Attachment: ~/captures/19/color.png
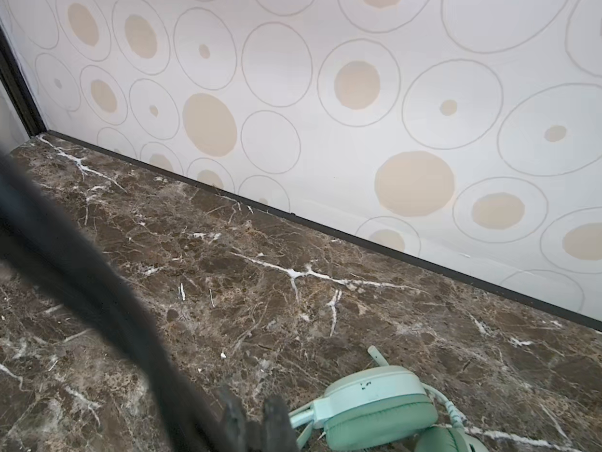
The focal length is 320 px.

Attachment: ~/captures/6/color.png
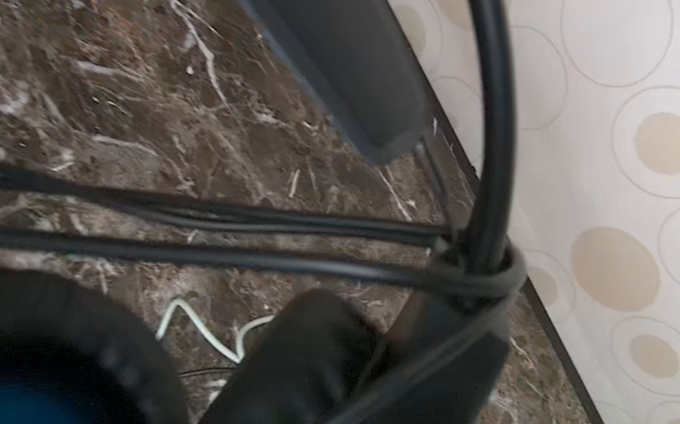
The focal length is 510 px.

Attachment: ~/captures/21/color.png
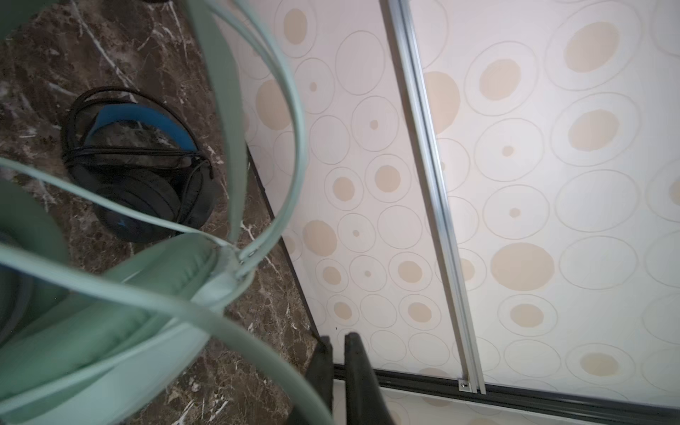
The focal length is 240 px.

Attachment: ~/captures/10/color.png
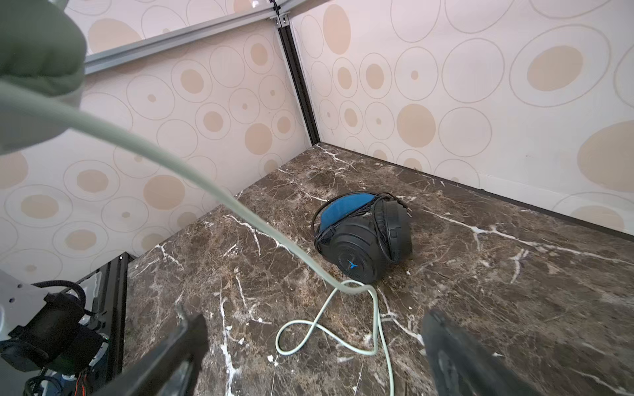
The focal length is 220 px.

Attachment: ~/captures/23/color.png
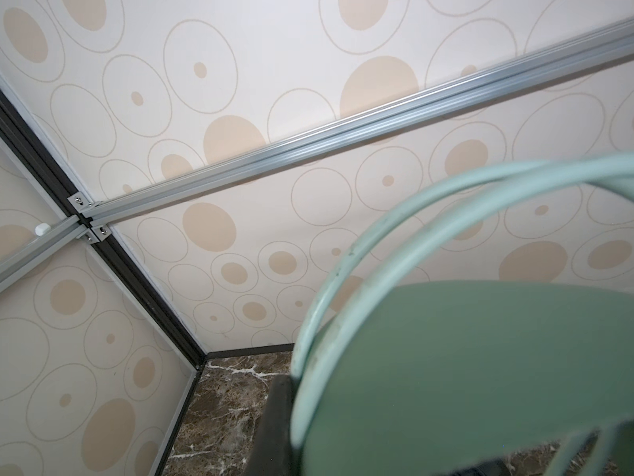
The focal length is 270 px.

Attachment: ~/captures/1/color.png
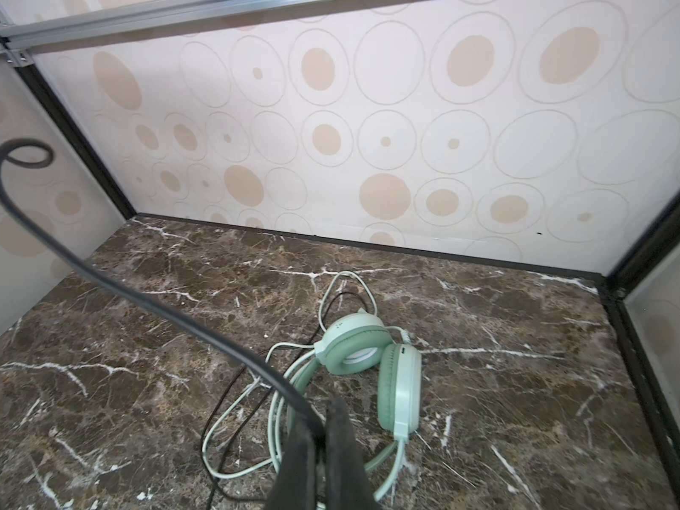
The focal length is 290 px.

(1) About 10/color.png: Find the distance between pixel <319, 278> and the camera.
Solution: about 0.414 metres
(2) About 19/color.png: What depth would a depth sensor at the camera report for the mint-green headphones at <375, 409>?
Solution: about 0.283 metres
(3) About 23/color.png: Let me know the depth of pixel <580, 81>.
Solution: about 0.354 metres
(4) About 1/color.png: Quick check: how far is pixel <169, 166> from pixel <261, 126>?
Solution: about 0.309 metres
